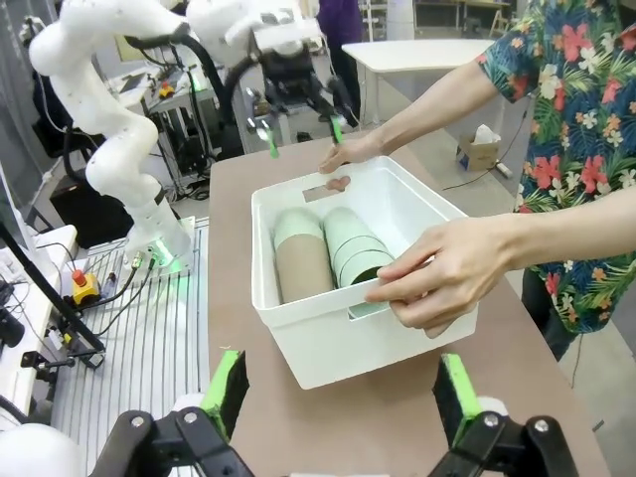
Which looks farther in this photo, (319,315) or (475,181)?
(475,181)

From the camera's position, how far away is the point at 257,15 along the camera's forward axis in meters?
0.416

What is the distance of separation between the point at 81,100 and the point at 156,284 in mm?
542

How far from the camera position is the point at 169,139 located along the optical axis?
7.522 feet

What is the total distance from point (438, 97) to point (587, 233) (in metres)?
0.399

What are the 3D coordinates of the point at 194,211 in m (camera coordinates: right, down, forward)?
(-0.885, -0.274, 2.408)

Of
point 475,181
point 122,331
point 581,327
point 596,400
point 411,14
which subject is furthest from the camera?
point 411,14

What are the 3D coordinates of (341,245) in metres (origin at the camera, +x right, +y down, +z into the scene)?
(0.033, -0.006, 0.519)

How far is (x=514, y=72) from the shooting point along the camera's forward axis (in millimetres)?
506

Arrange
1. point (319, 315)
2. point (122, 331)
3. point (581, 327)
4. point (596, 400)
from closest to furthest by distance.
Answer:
point (319, 315) → point (581, 327) → point (122, 331) → point (596, 400)

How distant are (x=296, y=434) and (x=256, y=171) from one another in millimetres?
752

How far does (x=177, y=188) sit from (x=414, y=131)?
2252mm

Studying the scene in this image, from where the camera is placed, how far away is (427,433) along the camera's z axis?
1.550ft

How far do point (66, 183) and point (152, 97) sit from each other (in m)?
0.883

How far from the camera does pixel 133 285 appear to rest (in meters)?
0.939

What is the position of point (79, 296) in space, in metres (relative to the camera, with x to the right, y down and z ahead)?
(-0.709, 0.138, 0.878)

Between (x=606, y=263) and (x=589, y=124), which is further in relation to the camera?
(x=606, y=263)

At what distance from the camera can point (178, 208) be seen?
2.466m

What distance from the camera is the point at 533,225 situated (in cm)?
29.2

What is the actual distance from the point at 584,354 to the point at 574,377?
0.505 feet

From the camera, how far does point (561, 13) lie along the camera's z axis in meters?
0.374

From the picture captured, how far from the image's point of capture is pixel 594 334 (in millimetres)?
1407

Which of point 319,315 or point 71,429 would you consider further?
point 71,429
